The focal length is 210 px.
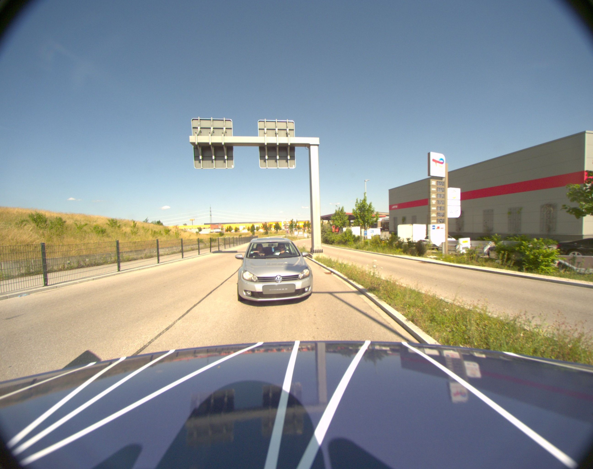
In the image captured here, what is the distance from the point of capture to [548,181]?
1837cm

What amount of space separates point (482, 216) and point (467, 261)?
61.0ft

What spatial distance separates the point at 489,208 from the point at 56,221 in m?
46.4

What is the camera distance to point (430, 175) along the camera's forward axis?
12071 mm

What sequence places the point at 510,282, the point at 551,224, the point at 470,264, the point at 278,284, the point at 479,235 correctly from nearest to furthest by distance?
the point at 278,284 → the point at 510,282 → the point at 470,264 → the point at 551,224 → the point at 479,235

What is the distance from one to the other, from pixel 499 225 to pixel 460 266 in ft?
60.6

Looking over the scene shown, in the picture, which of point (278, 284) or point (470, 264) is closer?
point (278, 284)

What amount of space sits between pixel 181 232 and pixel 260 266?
132 feet

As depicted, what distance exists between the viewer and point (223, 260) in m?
14.5

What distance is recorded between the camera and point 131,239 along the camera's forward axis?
23.8 meters

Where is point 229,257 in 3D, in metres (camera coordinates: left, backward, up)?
(5.20, -15.79, -1.59)

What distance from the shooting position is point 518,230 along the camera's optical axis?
20.7 metres

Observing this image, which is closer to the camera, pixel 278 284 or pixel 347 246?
pixel 278 284

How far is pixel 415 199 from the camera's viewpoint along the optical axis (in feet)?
112

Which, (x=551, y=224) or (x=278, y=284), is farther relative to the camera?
(x=551, y=224)

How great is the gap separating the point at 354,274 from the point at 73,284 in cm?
956

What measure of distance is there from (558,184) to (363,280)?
78.9 feet

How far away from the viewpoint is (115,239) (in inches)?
850

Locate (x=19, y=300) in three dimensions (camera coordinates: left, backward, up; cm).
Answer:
(744, -557, -169)

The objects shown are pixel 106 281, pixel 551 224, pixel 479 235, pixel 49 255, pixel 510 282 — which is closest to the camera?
pixel 510 282

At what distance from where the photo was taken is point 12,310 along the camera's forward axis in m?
4.88

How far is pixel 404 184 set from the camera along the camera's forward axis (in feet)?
120

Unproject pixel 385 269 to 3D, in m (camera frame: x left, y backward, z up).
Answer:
(-4.05, -9.61, -1.50)
